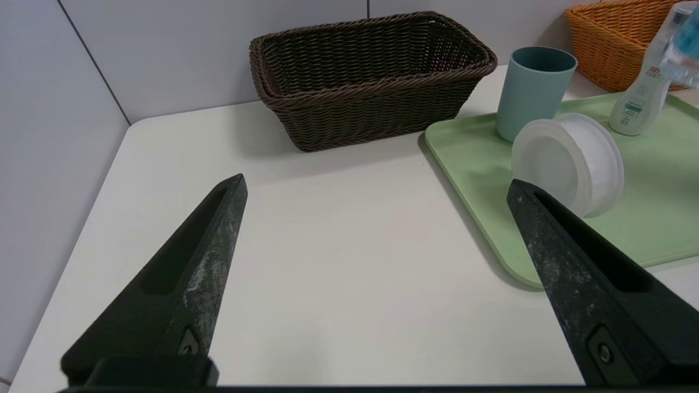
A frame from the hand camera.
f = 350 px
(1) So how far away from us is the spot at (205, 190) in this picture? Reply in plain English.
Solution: The estimated depth of the spot at (205, 190) from the camera is 17.1 inches.
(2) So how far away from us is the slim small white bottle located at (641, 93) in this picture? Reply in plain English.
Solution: The estimated depth of the slim small white bottle located at (641, 93) from the camera is 16.6 inches.
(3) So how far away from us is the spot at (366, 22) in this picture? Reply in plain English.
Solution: The estimated depth of the spot at (366, 22) from the camera is 20.5 inches.
